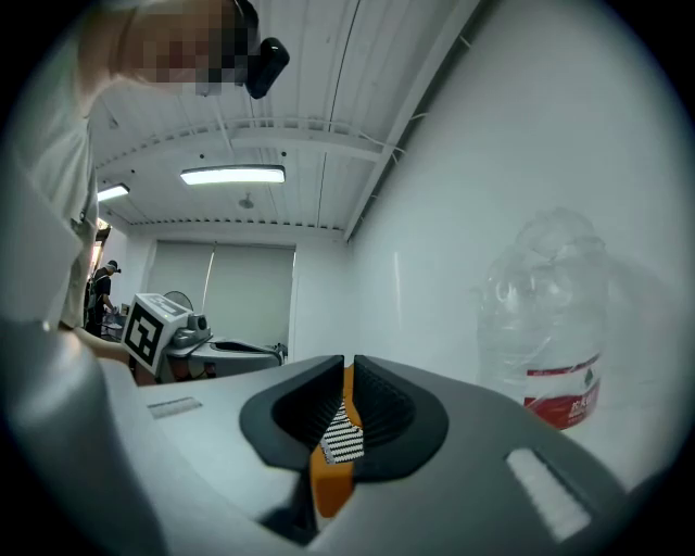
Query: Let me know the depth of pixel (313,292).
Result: Around 9.2 ft.
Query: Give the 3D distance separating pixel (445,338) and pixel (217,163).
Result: I get 9.0 ft.
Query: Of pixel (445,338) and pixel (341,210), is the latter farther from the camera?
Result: Yep
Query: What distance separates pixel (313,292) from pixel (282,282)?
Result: Estimated: 2.2 ft.
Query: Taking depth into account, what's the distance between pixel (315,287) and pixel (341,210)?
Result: They're about 4.5 ft apart.
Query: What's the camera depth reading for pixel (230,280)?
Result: The camera is 9.0 ft from pixel (230,280).
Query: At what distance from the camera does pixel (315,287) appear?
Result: It's 9.3 ft away.
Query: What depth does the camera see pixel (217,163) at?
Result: Roughly 4.6 ft from the viewpoint.
